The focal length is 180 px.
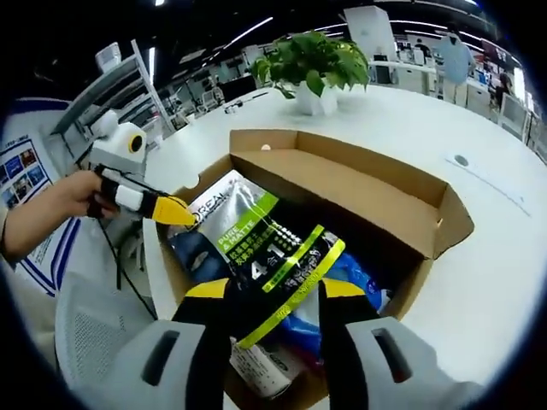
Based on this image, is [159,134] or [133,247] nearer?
[133,247]

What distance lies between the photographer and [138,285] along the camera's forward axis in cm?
116.2

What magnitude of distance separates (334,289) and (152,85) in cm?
218.3

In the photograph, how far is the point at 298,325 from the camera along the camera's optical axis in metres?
0.107

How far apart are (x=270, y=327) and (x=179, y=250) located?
0.403ft

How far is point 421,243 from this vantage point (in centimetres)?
9.7

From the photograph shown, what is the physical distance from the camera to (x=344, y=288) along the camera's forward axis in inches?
3.28

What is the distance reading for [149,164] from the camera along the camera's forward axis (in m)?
0.835

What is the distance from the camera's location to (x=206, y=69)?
4.535m

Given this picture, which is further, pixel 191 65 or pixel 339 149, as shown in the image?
pixel 191 65

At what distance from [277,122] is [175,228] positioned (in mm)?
517

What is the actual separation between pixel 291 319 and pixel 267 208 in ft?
0.336

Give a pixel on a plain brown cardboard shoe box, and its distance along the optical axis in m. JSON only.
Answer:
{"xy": [359, 184], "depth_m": 0.212}

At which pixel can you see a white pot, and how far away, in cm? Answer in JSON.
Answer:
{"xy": [317, 102], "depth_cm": 49.4}

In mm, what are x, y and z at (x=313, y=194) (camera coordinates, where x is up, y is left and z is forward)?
(7, -35, 160)

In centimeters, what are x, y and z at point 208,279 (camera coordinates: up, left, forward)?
(-7.1, 6.0, 14.7)

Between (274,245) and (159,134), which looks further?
(159,134)

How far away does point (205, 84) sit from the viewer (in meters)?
4.813

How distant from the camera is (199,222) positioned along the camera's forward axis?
0.185m
